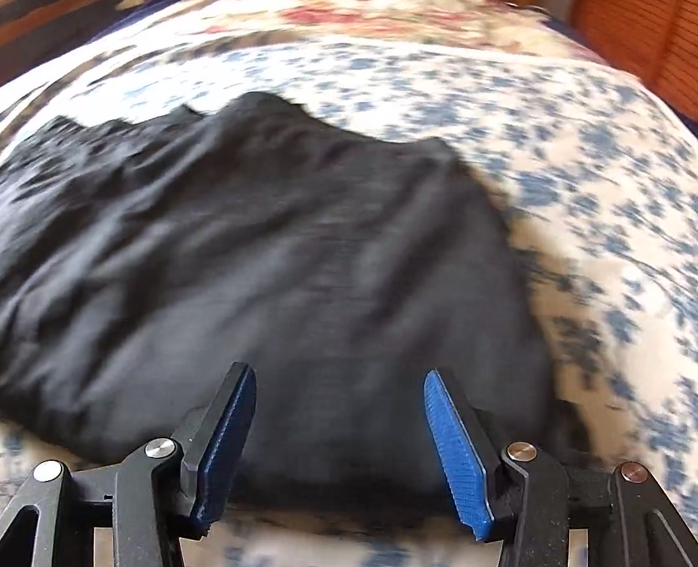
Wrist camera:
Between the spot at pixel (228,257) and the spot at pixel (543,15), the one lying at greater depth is the spot at pixel (543,15).
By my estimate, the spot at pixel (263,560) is 13.5 cm from the camera.
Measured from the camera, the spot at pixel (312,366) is 16.0 cm away.
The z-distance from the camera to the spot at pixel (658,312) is 23.8 cm.
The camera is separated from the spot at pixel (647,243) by 30.1 cm.
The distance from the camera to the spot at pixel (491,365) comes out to 16.1 cm.
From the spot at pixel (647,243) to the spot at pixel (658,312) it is 9.8 cm.
